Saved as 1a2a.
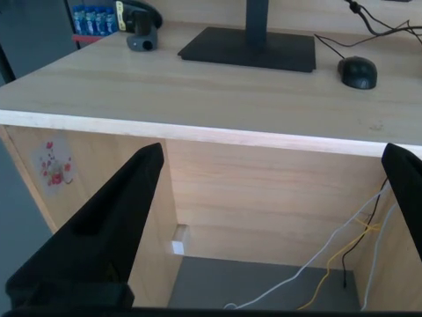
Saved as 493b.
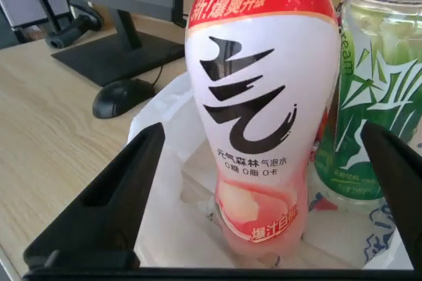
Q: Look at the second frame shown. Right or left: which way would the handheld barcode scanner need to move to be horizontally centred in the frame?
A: right
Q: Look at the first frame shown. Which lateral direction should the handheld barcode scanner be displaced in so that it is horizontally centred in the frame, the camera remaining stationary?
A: right
